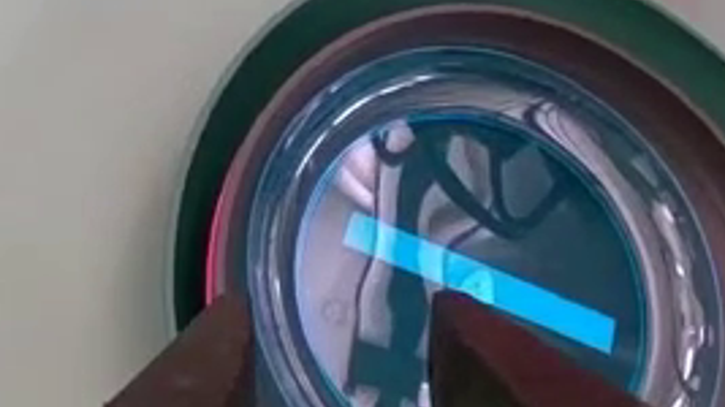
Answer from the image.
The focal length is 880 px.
Report the depth value at the surface at (511, 20). (Unit: cm) Format: JSON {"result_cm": 31.0}
Report the depth value at the surface at (666, 299). (Unit: cm) Format: JSON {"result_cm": 30.9}
Report the depth value at the surface at (354, 234). (Unit: cm) Format: JSON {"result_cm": 28.1}
Report the depth value at the surface at (612, 115). (Unit: cm) Format: JSON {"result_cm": 31.9}
Report the depth value at the surface at (278, 354). (Unit: cm) Format: JSON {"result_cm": 25.5}
Report the depth value at the surface at (609, 400). (Unit: cm) Format: JSON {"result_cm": 8.0}
What's the depth of the surface at (571, 316) in this frame? (Unit: cm) Format: JSON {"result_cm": 30.0}
distance from the surface at (278, 354) to the surface at (609, 400)? (Unit: cm) Format: JSON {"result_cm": 18.3}
